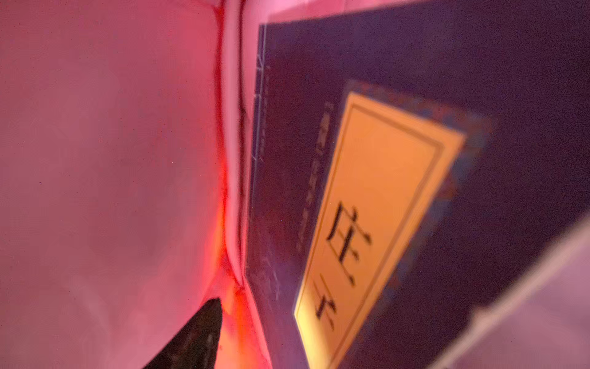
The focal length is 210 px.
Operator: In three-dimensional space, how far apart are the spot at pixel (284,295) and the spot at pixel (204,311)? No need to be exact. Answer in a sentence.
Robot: It comes to 3in.
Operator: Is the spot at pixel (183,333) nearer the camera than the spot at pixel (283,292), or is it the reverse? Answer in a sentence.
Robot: It looks like the spot at pixel (183,333) is nearer.
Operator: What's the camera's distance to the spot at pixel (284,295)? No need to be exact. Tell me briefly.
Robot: Looks like 5in.
